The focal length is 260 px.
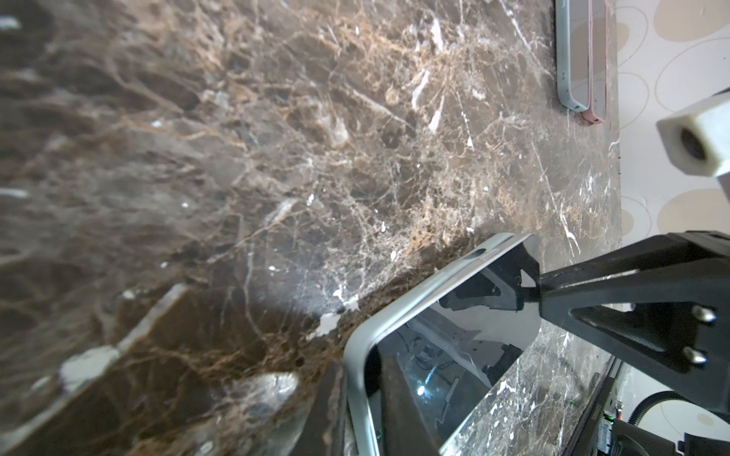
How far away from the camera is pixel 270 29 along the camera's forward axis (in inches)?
3.33

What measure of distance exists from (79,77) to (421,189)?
11.9cm

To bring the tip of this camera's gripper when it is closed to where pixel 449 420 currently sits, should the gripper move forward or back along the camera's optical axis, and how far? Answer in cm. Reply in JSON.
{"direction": "forward", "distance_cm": 2.7}

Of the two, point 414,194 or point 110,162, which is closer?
point 110,162

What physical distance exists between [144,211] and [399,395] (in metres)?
0.08

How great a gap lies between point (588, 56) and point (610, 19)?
229 mm

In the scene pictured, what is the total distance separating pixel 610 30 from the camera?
408 millimetres

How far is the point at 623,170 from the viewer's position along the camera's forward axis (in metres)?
0.49

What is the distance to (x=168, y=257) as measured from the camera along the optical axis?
2.68 inches

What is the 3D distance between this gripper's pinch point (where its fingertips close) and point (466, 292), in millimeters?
65

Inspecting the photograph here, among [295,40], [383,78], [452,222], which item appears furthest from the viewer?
[452,222]

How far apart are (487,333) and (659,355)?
9.1 cm

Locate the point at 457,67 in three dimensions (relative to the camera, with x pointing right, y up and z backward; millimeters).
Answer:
(56, 88, -150)

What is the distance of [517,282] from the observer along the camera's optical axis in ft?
0.52

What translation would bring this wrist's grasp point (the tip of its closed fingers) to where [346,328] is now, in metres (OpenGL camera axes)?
(-0.005, 0.013, -0.008)

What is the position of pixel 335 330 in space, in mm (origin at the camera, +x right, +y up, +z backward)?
(-10, -37, -99)

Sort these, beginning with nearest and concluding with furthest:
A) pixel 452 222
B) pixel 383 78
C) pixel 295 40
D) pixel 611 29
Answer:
pixel 295 40, pixel 383 78, pixel 452 222, pixel 611 29

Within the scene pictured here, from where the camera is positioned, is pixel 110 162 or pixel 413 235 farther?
pixel 413 235

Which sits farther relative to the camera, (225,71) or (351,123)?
(351,123)

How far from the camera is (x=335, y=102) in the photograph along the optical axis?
0.10 m

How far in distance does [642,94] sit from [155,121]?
2.373 feet

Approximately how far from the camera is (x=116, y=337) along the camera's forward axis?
62 mm

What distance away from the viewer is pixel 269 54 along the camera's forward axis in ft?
0.28

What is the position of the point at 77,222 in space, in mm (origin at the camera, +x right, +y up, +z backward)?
(-65, 1, -58)

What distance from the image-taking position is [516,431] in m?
0.20

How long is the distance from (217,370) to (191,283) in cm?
2.6

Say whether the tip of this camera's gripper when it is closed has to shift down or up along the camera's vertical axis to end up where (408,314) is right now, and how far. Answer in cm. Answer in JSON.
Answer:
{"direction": "up", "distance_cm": 2.0}
